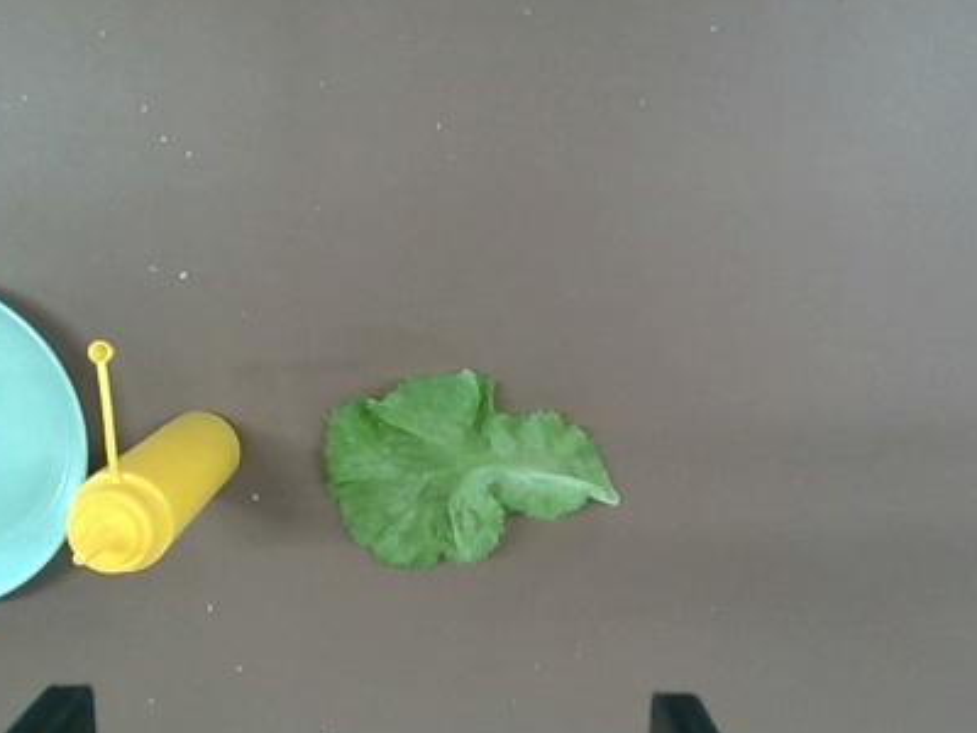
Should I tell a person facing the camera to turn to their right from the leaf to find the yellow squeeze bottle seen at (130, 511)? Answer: yes
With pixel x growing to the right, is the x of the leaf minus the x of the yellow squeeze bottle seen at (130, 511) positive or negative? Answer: positive
